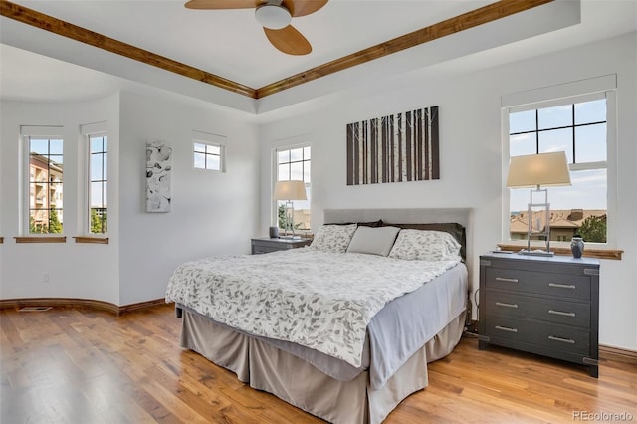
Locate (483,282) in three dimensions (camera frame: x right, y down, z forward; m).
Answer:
(1.36, 0.58, 2.76)

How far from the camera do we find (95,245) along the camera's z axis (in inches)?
160

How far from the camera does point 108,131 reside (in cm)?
398

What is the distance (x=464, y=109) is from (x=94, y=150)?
441 centimetres

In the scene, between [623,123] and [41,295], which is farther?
[41,295]

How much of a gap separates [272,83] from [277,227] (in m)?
1.95

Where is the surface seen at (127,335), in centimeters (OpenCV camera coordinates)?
(-176, 114, 308)

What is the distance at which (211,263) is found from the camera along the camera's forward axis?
108 inches

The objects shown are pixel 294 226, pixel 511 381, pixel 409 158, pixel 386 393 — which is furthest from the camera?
pixel 294 226

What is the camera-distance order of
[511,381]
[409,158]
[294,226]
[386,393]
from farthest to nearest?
[294,226]
[409,158]
[511,381]
[386,393]

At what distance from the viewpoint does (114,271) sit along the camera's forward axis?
3848 millimetres

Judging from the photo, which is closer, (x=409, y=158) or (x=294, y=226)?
(x=409, y=158)

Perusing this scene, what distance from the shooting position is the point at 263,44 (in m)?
3.35

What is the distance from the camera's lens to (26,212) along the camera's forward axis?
4.19m

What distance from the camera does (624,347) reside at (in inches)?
101

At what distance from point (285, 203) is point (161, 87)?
2.25 metres

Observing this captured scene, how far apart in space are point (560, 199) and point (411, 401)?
2.22 metres

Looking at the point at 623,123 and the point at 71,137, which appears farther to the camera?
the point at 71,137

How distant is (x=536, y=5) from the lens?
2584 mm

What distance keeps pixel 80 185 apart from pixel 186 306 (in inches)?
110

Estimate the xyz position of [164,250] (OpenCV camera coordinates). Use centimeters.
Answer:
(-193, 48, 419)

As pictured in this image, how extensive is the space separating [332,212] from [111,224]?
8.66 ft

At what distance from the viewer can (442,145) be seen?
3.51 m
